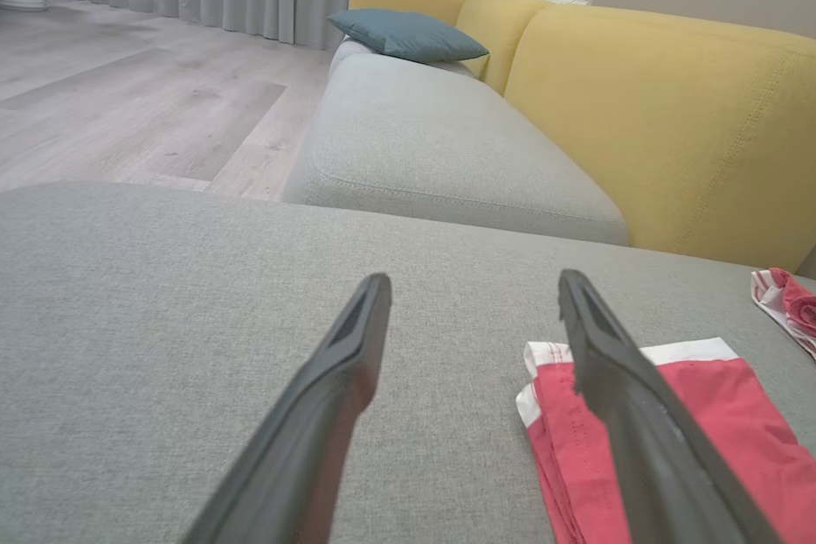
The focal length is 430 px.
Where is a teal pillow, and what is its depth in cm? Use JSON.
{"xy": [407, 35], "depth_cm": 156.1}
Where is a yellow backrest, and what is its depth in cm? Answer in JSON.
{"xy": [718, 118], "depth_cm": 64.1}
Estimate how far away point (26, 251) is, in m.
0.274
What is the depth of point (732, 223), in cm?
67.9
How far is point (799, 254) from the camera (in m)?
0.749
